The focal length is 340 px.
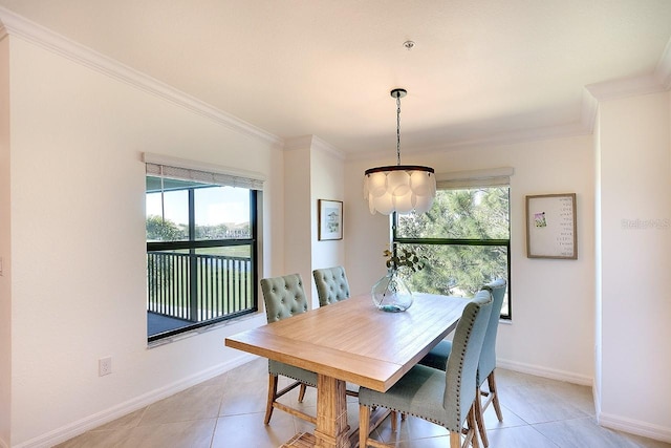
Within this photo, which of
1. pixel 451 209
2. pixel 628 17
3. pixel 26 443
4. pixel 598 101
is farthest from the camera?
pixel 451 209

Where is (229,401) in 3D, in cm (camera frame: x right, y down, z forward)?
(-82, 136, 265)

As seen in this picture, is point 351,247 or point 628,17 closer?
point 628,17

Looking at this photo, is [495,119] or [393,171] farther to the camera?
[495,119]

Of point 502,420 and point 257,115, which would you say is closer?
point 502,420

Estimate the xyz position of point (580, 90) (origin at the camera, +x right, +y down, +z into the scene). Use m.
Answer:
(1.74, -0.95, 2.45)

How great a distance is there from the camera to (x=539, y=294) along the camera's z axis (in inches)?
127

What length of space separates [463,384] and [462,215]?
7.59ft

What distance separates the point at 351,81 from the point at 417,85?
47 centimetres

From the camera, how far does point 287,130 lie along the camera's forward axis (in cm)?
354

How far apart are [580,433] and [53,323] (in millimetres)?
3369

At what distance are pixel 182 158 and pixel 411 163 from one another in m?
2.49

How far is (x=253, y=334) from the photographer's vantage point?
6.44ft

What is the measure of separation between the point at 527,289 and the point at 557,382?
32.5 inches

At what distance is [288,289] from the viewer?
2.63 meters

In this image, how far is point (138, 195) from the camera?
2.50 meters

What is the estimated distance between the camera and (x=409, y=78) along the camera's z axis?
231 centimetres

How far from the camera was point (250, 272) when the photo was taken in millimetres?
3682

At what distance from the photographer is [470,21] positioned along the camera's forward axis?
5.57 feet

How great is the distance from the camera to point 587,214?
9.91 feet

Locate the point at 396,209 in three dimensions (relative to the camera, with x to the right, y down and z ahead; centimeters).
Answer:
(42, -10, 237)

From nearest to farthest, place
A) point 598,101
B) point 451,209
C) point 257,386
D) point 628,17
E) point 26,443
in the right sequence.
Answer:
point 628,17, point 26,443, point 598,101, point 257,386, point 451,209

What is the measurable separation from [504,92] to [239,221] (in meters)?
2.63
